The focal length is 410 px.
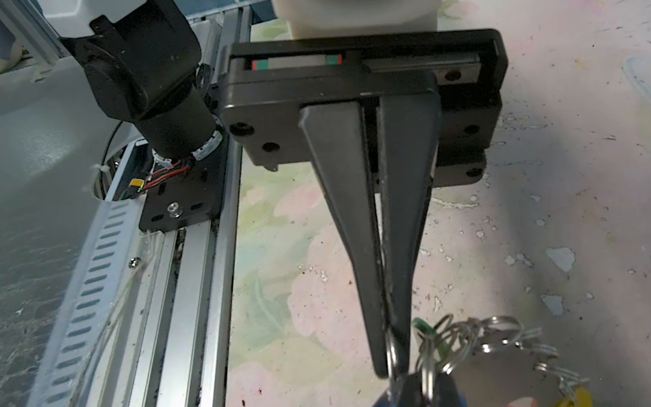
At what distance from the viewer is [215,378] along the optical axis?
1.049 feet

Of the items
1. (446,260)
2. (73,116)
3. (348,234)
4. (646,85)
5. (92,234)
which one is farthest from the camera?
(73,116)

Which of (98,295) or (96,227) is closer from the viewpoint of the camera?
(98,295)

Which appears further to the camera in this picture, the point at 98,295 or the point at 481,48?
the point at 98,295

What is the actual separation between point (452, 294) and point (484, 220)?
6.5cm

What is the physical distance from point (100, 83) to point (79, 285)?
6.26 inches

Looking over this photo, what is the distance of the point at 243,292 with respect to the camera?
0.353 metres

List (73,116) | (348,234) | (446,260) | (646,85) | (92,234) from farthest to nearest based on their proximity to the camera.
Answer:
(73,116)
(92,234)
(646,85)
(446,260)
(348,234)

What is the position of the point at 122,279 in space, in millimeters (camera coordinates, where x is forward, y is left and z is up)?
(400, 160, -56)

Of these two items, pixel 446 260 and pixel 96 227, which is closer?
pixel 446 260

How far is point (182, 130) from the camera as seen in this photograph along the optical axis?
1.418ft

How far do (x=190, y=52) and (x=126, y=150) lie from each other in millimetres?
166

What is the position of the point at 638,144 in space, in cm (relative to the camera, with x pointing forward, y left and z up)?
(30.6, -27.3, 4.6)

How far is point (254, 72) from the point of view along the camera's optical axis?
13.6 centimetres

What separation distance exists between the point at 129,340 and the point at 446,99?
31.3cm

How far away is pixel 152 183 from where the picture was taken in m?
0.447

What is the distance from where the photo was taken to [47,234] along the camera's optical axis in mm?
467

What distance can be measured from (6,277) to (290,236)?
0.257 meters

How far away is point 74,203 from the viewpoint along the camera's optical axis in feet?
1.589

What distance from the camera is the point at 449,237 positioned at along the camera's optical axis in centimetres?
31.8

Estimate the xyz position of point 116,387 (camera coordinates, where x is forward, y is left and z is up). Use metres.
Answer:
(0.340, 0.137, -0.116)

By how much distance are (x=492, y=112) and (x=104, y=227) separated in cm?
40.6

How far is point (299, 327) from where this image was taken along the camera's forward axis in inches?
12.54
